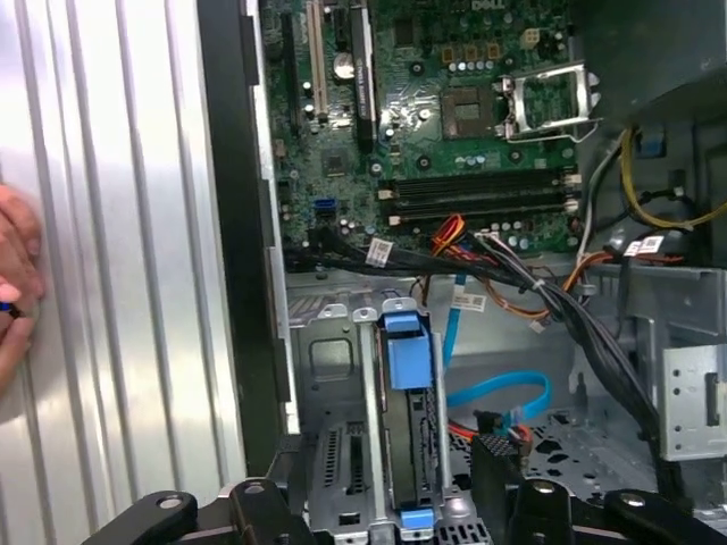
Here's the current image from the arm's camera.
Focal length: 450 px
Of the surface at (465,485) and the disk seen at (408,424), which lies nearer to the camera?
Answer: The disk seen at (408,424).
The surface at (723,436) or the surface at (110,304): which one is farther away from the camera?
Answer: The surface at (110,304).
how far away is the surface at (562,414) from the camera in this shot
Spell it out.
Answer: Thirty-nine centimetres.
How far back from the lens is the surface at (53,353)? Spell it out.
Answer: Thirty-eight centimetres.
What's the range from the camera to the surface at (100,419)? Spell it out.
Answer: Thirty-nine centimetres.
